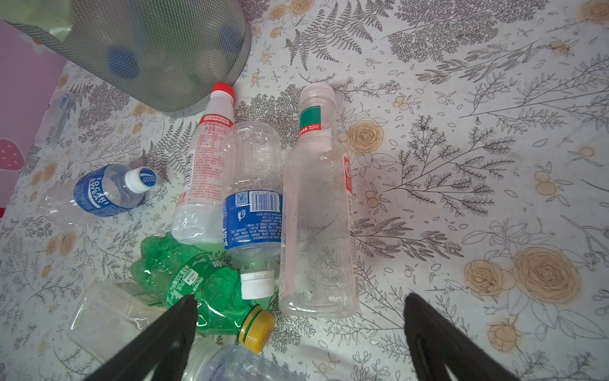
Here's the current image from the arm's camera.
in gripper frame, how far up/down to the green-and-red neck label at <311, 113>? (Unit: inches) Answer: 2.0 in up
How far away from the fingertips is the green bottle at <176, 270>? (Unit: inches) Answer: about 6.5 in
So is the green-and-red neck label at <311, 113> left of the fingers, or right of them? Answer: right
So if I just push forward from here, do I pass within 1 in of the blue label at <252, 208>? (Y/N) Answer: N
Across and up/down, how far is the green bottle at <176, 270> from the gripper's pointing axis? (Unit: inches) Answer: 4.6 in left and 2.9 in down
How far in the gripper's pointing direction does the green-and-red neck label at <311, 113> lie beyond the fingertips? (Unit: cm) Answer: about 16.1 cm
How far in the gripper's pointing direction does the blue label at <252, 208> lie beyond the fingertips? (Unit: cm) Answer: about 10.3 cm
